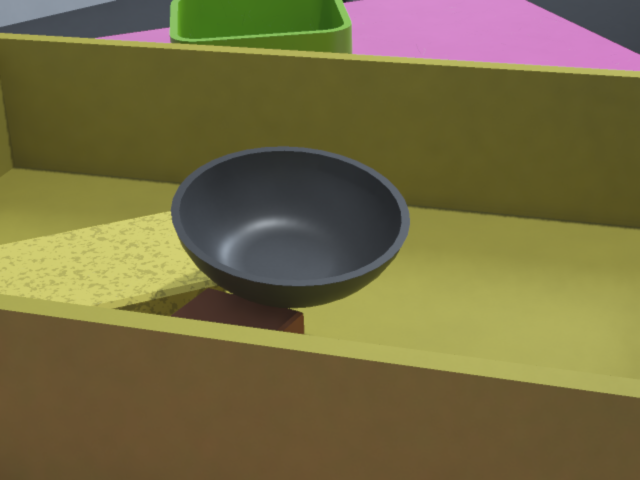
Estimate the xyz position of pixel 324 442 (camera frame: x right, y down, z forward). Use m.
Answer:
(0.001, 0.058, 0.345)

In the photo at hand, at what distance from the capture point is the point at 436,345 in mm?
470

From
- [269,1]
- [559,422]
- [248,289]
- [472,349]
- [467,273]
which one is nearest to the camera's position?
[559,422]

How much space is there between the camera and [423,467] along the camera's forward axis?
0.338 metres

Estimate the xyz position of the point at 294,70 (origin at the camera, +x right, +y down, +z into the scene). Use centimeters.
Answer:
(-1.2, -8.1, 57.7)

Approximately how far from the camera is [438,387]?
0.325 metres

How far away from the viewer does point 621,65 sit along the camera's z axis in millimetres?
772

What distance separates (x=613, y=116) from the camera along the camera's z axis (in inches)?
21.14

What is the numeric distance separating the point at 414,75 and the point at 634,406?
28.0 centimetres

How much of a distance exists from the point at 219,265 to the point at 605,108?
22.2 cm

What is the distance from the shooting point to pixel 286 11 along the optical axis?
0.733 metres

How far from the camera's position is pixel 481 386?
0.320 m

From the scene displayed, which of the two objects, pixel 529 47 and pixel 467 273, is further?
pixel 529 47

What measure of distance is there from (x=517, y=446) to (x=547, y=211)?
25.8 centimetres

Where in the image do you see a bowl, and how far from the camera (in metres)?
(289,224), 0.458 metres

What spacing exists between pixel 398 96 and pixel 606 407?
28.0 centimetres

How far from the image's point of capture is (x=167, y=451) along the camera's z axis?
14.42 inches
